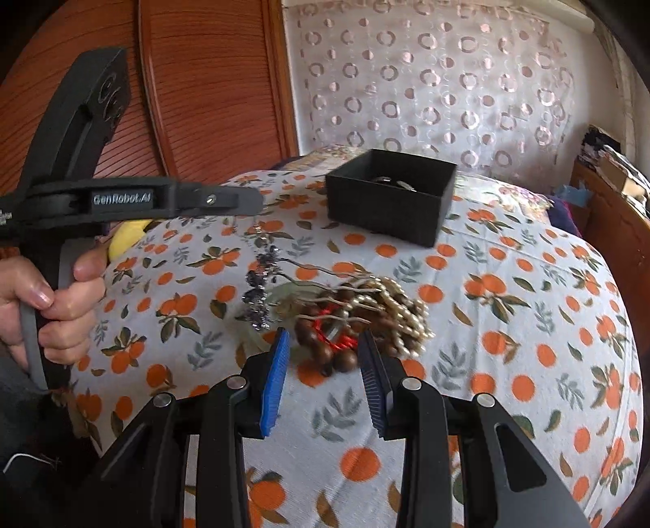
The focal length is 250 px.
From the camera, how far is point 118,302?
215 mm

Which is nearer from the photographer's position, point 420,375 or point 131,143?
point 420,375

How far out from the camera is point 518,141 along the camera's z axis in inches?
49.45

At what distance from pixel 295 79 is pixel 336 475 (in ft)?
8.246

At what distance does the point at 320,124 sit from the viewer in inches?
78.02

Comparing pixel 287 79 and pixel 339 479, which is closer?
pixel 339 479

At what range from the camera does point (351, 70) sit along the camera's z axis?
1.526 meters

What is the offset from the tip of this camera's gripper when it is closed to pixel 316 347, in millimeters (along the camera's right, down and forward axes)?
(-6, 7, 16)

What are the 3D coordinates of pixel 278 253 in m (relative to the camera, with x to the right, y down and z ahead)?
(-0.045, -0.021, 0.250)

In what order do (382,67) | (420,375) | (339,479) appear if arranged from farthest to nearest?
(382,67), (420,375), (339,479)

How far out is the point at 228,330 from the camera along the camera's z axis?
18.2 centimetres

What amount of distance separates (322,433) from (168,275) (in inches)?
9.03

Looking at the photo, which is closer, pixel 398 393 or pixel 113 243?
pixel 398 393

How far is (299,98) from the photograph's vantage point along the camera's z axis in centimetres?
188.1

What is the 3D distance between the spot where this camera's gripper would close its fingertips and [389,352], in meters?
0.045

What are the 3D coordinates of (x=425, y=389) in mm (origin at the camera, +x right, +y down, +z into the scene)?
(34, 38, 72)

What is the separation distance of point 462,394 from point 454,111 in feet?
6.687

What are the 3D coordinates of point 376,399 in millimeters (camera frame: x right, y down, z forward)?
(18, 43, 77)

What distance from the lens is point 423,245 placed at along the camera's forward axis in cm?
23.6

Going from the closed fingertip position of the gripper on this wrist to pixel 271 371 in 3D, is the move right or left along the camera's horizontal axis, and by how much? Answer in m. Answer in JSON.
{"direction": "left", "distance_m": 0.019}

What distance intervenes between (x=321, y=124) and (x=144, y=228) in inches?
78.54

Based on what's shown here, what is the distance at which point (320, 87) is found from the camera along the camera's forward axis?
1.736 m

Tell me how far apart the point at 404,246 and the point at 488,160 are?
195.9 cm

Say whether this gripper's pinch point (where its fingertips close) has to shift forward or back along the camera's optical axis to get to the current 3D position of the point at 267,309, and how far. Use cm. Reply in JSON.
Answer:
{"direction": "forward", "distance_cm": 6.4}

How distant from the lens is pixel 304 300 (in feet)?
0.649

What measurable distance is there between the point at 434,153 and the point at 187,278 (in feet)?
6.733

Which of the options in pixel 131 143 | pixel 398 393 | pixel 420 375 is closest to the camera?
pixel 398 393
